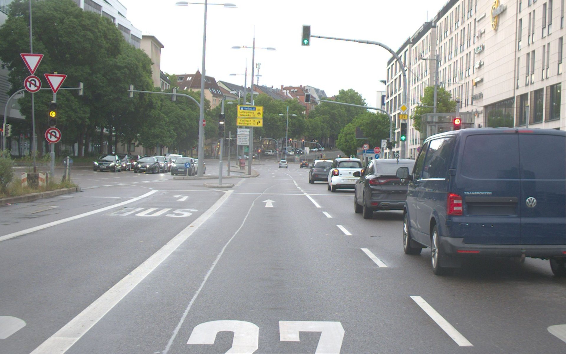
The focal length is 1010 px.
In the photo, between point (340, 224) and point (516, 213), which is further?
point (340, 224)

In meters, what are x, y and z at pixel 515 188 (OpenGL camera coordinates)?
(2.92, -0.19, -12.56)

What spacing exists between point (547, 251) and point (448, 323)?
3269 mm

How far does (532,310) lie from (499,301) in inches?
29.8

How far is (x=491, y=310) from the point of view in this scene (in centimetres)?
1055

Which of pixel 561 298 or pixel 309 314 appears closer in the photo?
pixel 309 314

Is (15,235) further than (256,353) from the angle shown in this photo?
Yes

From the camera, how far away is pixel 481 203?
12.6m

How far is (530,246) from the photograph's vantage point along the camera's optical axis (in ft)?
41.0

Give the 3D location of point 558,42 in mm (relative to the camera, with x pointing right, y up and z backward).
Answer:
(20686, 9708, -75215)

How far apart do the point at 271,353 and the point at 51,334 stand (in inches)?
78.9

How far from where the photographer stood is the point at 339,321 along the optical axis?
380 inches

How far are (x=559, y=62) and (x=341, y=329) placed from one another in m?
70.0

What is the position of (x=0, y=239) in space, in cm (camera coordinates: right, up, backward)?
(-508, -119, -1828)

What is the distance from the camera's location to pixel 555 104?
249 ft

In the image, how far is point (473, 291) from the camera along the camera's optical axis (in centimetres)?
1224

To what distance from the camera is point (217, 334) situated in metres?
8.86

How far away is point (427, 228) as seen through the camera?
15.0 m

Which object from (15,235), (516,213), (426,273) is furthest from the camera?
(15,235)

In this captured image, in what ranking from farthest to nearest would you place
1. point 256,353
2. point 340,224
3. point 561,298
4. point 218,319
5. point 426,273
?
point 340,224 > point 426,273 > point 561,298 > point 218,319 > point 256,353

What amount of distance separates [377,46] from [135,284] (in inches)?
1488

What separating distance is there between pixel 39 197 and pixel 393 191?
13.1m

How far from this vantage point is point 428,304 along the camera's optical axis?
10.9m
